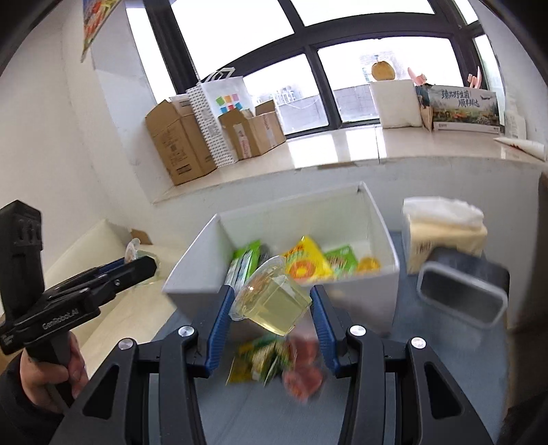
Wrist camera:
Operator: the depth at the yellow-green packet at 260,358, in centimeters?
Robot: Approximately 20.3 cm.
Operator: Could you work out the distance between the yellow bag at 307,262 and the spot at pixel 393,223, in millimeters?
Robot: Approximately 244 mm.
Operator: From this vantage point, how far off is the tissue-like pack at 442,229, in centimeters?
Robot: Approximately 21.4 cm.
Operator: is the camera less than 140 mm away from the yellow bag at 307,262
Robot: No.
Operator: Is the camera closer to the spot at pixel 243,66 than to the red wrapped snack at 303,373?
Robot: No.
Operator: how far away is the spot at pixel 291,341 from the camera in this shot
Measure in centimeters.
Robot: Approximately 22.3 cm.
